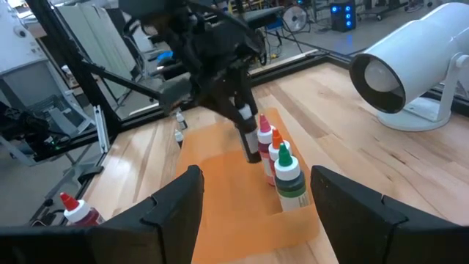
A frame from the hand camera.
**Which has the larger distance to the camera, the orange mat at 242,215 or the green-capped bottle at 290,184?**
the orange mat

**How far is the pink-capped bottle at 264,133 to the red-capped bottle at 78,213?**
267 millimeters

